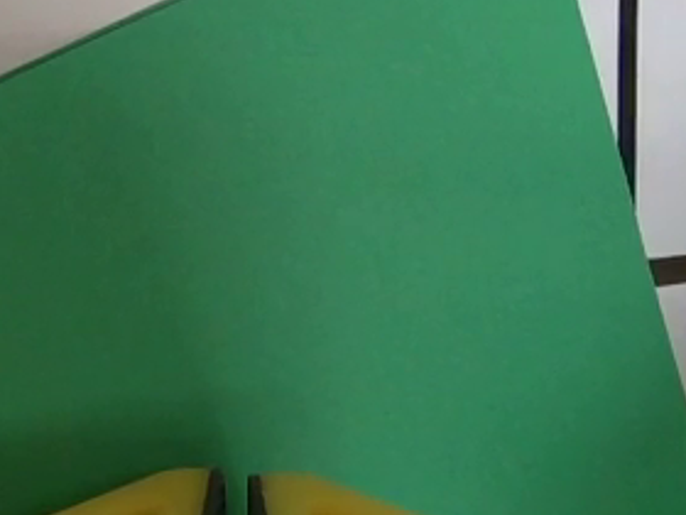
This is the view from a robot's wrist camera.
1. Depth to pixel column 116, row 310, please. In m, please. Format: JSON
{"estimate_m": 0.088}
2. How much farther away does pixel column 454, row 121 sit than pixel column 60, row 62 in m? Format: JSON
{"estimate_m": 0.029}
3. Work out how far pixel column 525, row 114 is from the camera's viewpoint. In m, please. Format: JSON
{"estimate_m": 0.118}
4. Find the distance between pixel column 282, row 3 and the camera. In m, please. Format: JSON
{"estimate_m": 0.095}
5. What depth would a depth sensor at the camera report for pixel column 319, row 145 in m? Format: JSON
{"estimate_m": 0.100}
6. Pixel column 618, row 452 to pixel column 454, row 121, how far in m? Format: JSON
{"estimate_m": 0.054}
